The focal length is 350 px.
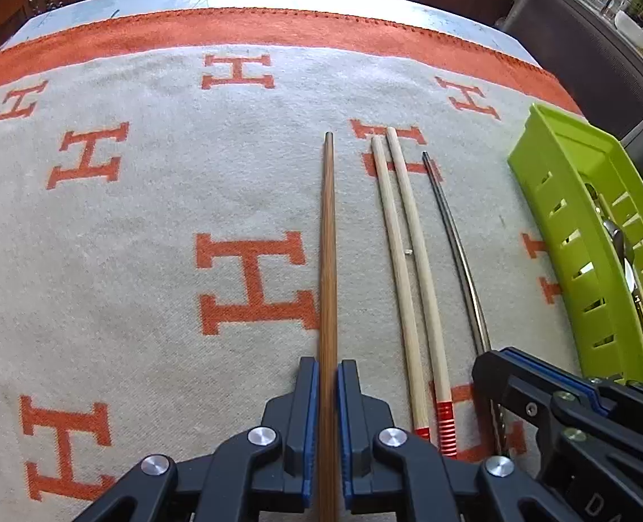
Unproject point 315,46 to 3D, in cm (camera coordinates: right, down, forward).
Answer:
(-0.5, -16.5, 23.2)

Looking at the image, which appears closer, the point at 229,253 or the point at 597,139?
the point at 229,253

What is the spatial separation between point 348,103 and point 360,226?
0.303ft

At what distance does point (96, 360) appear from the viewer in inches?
4.45

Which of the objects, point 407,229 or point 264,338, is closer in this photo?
point 264,338

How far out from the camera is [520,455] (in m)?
0.124

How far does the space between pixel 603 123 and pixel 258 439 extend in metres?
0.843

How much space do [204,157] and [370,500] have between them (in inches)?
6.37

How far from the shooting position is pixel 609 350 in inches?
5.11

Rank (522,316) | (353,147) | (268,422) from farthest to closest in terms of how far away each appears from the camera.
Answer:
(353,147) → (522,316) → (268,422)

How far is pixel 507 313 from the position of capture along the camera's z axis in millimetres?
156

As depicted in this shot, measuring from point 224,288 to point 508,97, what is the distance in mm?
289

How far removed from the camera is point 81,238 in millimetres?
133

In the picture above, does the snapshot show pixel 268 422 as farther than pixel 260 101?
No

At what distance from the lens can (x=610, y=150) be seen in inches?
8.11

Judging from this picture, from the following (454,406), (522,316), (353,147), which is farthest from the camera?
(353,147)

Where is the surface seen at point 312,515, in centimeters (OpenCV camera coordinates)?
(-0.4, 9.3, 10.3)

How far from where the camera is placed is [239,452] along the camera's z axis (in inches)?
2.83

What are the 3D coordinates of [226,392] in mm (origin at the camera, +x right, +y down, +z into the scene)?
(-35, 48, 119)

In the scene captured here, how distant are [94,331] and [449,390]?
148 millimetres

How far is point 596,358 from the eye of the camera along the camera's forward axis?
0.457ft

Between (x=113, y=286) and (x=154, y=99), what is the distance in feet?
0.398

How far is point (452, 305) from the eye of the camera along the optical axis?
0.500 ft
